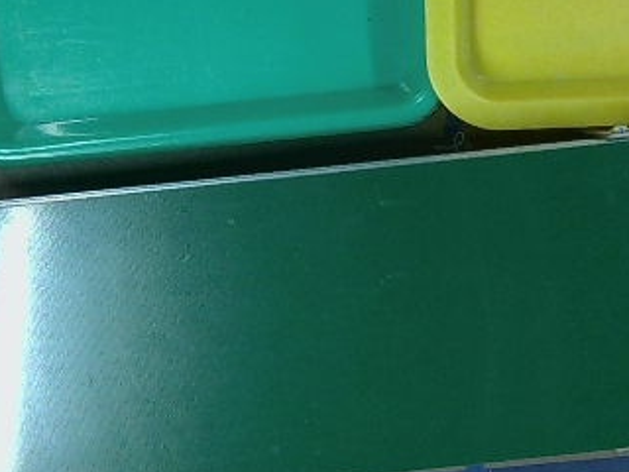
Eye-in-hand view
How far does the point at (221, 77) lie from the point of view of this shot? 0.48 meters
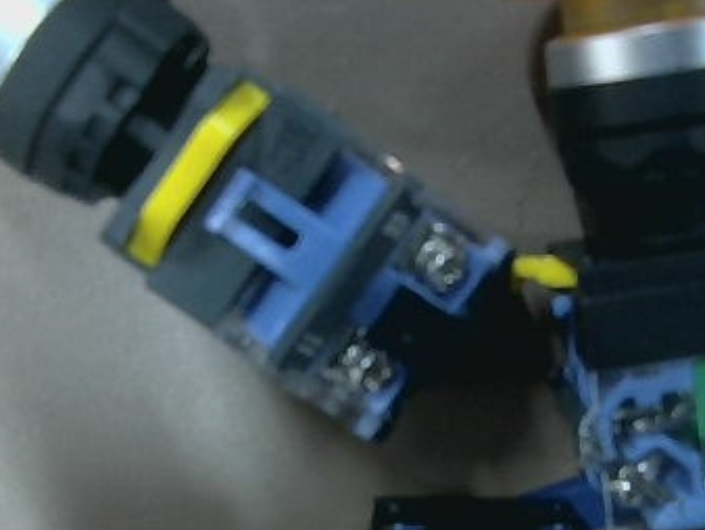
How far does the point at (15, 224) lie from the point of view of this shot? 0.15 meters
